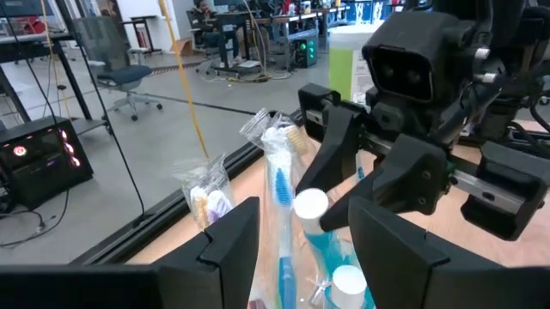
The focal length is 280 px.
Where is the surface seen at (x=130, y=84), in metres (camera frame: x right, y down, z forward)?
(-1.658, -0.820, 3.115)

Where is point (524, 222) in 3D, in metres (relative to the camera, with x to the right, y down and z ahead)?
(0.136, 0.036, 0.152)

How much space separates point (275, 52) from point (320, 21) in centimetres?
116.2

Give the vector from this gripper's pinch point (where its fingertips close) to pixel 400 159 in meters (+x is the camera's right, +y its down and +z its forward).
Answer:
(0.066, -0.018, 0.062)

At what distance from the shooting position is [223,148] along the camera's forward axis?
2407 mm

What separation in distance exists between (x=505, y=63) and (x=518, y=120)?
445 mm

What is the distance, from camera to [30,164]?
1.801m

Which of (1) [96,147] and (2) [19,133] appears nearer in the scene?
(2) [19,133]

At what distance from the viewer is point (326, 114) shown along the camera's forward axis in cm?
22.0

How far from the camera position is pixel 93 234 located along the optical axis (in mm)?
1559

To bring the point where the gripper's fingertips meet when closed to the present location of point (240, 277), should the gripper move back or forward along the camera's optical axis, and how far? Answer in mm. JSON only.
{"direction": "back", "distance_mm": 34}

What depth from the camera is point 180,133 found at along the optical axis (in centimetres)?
272.9

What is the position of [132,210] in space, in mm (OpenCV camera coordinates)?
(-904, 335, 1730)

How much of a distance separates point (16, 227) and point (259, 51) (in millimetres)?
3908

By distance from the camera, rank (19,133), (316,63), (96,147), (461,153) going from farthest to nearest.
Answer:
1. (316,63)
2. (96,147)
3. (19,133)
4. (461,153)

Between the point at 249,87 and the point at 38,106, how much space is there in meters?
2.406

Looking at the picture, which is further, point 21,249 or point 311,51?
point 311,51

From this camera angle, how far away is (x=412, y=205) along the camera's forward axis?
0.617 feet

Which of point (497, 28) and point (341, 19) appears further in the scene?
point (341, 19)

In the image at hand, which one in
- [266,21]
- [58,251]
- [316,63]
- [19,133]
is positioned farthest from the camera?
[316,63]

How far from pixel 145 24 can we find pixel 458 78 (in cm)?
612.4

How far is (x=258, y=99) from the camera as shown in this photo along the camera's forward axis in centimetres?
353.4

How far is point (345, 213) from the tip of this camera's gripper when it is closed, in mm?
64

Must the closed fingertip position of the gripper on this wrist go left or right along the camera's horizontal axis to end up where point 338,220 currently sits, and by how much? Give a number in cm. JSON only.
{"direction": "right", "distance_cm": 2.6}

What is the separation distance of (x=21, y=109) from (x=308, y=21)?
4.321 metres

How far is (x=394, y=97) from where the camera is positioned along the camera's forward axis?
19.2 centimetres

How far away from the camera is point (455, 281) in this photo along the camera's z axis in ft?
0.167
